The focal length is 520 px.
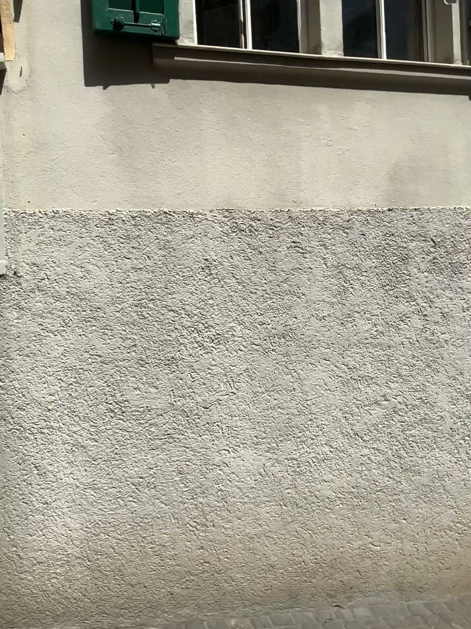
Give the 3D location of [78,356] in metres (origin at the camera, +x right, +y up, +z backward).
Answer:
(-0.71, -0.20, -2.36)

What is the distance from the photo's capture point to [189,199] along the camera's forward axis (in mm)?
2471

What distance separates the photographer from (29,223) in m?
2.29

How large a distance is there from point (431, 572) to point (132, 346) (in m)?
2.05

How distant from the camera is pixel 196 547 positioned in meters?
2.52

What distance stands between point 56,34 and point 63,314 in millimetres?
1222

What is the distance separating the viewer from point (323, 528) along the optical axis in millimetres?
2699

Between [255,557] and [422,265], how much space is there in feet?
5.68

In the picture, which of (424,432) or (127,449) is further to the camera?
(424,432)

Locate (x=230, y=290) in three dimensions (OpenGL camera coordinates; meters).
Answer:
(-0.03, 0.11, -2.53)

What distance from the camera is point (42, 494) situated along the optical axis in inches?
91.6

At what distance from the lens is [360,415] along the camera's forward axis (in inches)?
108

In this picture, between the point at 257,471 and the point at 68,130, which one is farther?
the point at 257,471

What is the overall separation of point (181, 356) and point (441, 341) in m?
1.42

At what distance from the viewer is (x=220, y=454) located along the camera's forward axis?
2.54 metres

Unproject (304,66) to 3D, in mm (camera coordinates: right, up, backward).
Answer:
(334, 1214, -2586)

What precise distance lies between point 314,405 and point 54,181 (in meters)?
1.63

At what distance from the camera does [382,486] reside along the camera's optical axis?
109 inches

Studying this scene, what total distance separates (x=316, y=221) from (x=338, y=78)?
722 mm

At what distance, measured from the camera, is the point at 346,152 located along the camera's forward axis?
2674mm
